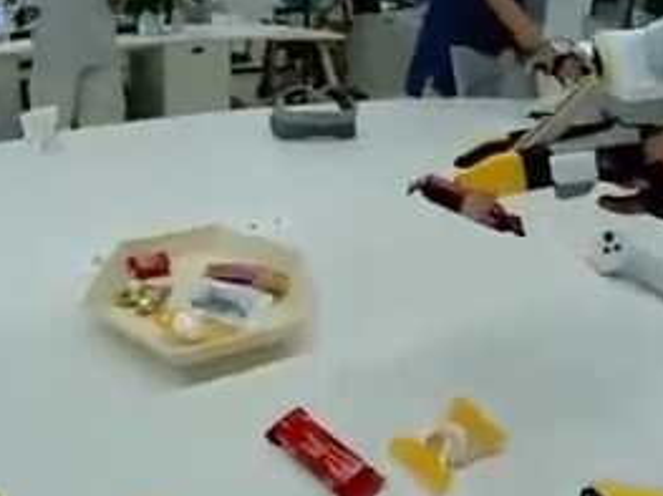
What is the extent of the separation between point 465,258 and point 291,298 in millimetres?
239

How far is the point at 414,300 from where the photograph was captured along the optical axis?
1.755ft

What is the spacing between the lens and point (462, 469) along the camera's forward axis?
1.127 feet

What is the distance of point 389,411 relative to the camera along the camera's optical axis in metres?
0.391

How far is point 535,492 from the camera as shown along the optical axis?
32.5 centimetres

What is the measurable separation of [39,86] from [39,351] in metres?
2.134

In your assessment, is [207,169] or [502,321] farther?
[207,169]

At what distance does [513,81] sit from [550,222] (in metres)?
1.091

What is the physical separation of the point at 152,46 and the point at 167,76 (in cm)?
22.7

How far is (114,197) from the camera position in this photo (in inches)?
27.82

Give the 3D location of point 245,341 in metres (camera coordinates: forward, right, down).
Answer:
(0.419, -0.068, 0.075)

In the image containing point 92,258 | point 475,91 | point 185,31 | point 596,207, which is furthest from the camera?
point 185,31

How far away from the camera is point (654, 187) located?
0.339 m

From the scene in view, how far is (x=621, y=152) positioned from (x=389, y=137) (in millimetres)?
781

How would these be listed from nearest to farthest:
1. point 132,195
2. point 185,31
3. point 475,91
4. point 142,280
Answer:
point 142,280, point 132,195, point 475,91, point 185,31

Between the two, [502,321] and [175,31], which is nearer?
[502,321]

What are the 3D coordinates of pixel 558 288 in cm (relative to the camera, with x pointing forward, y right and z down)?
(57.8, 26.3, 4.6)

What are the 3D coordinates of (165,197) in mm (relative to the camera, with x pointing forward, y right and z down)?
(714, -230, -70)

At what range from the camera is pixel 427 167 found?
91.4 centimetres

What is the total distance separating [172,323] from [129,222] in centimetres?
26.9

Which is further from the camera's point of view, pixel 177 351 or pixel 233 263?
pixel 233 263

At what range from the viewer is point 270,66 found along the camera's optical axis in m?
4.153

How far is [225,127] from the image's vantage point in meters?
1.056
